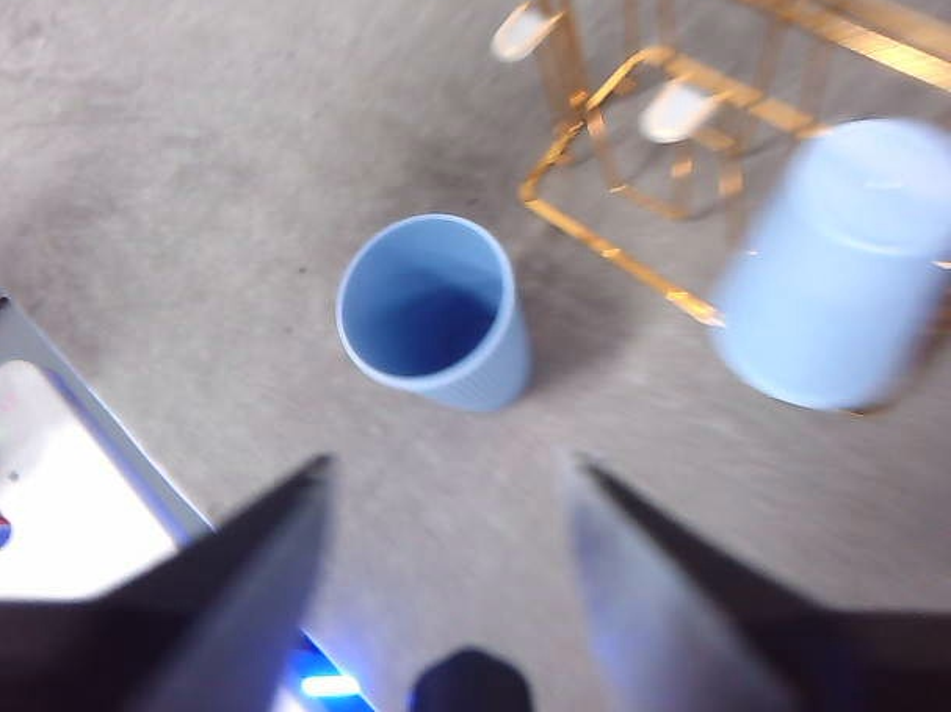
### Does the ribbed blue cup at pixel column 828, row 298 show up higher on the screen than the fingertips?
Yes.

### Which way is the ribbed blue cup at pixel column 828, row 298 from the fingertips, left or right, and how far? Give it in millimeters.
129 mm right.

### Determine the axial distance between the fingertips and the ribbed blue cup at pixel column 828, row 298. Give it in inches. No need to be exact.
Roughly 5 in.

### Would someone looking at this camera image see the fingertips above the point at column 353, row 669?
Yes.

